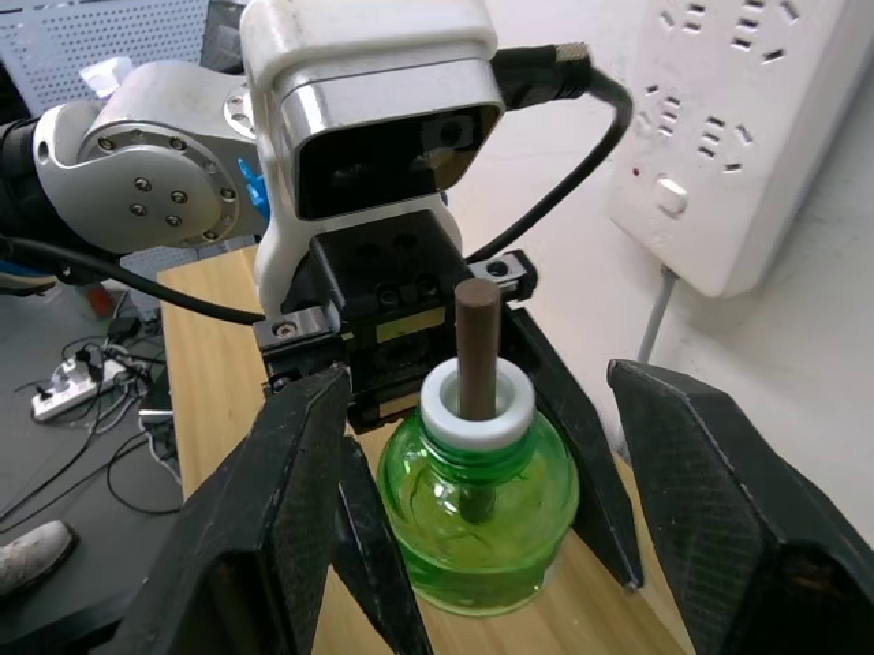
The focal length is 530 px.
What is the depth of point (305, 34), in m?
0.091
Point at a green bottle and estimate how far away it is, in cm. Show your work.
Position in the image: (481, 494)
Endpoints: (390, 517), (569, 454)
Size in pixels = √((569 - 390)² + (517 - 454)²) = 190 px
Physical size ≈ 4.3 cm
Distance from the camera = focal length · physical size / size in pixels = 530 · 4.3 / 190 = 12.0 cm
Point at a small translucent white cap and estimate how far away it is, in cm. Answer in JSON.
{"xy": [501, 430], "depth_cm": 10.4}
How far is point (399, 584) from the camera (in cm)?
10.7
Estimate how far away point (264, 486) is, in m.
0.065
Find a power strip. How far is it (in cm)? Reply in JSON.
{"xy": [77, 389], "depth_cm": 126.2}
